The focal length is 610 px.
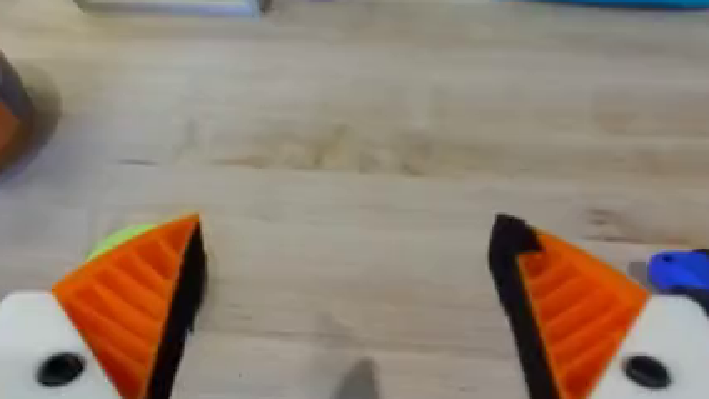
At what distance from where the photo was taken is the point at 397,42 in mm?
536

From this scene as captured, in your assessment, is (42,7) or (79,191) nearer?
(79,191)

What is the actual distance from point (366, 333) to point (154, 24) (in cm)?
35.4

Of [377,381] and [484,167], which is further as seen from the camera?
[484,167]

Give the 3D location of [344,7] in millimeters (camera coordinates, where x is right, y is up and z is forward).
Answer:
(-9, 175, 559)

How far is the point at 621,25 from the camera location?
1.729ft

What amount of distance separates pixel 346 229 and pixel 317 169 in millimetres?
58

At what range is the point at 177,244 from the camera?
0.530ft

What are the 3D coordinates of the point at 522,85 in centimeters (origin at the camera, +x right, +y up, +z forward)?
(13.8, 9.3, 50.6)

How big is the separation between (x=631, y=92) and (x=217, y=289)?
360 millimetres

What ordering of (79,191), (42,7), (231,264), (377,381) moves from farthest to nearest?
(42,7), (79,191), (231,264), (377,381)

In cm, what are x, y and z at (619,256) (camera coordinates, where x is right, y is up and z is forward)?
(18.7, -4.0, 43.5)

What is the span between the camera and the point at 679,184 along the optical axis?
45.7 centimetres

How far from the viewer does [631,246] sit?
1.436ft

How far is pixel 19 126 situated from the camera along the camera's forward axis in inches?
19.43

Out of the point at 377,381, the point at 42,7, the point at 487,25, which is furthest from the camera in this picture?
the point at 42,7

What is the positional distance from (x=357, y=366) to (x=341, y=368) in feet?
0.038

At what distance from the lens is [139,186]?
1.603 feet

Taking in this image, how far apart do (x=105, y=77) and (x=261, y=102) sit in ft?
0.485

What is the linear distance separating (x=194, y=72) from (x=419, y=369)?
320 millimetres

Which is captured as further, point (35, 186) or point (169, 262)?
point (35, 186)

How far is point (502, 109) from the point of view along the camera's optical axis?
1.632 feet

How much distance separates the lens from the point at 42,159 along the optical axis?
507 mm
